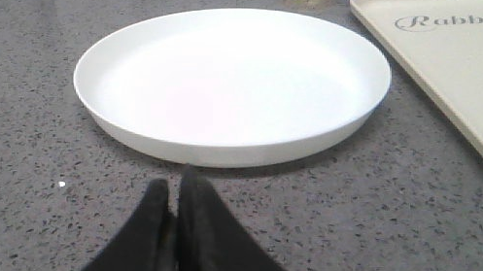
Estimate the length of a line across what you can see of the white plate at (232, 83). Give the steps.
Real span ≈ 16.9 cm
Edge pixels: (75, 88), (389, 88)
Apparent span = 389 - 75 = 314 px
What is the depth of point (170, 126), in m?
0.264
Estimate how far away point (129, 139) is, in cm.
23.5
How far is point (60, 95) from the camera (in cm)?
30.7
